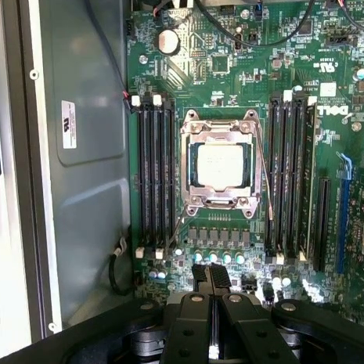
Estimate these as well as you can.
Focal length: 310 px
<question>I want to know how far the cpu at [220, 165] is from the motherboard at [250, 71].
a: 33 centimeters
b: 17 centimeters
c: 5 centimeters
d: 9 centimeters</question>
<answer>d: 9 centimeters</answer>
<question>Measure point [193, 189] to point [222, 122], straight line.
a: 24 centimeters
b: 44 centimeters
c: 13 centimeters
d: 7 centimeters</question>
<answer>d: 7 centimeters</answer>
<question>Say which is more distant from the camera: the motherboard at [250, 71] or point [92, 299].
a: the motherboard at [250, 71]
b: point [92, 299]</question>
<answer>a: the motherboard at [250, 71]</answer>
